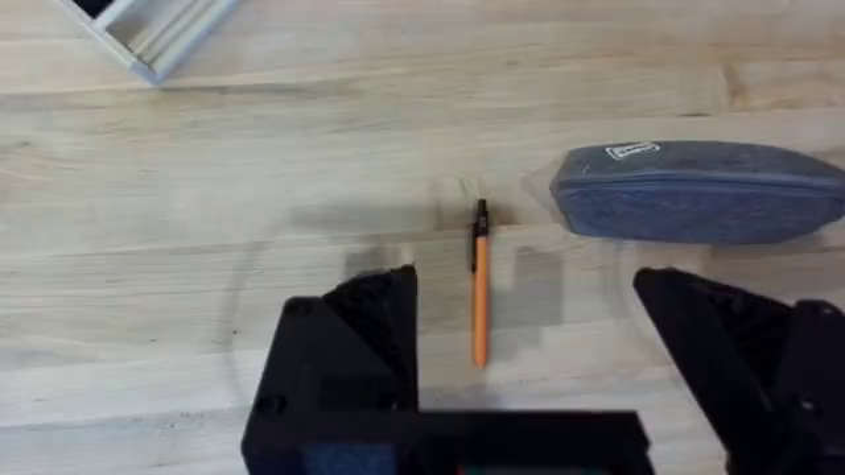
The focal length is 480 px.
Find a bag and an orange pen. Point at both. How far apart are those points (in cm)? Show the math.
Bag: at (699, 194), depth ≈ 35.0 cm
Orange pen: at (481, 297), depth ≈ 41.6 cm
Gap in the image plane ≈ 17.1 cm
Depth gap = 41.6 − 35.0 = 6.6 cm
Total distance = √(gap in the image plane² + depth gap²) = √(17.1² + 6.6²) = 18.3 cm
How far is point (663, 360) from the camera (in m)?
0.435
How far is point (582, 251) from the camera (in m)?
0.432
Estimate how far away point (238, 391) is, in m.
0.407
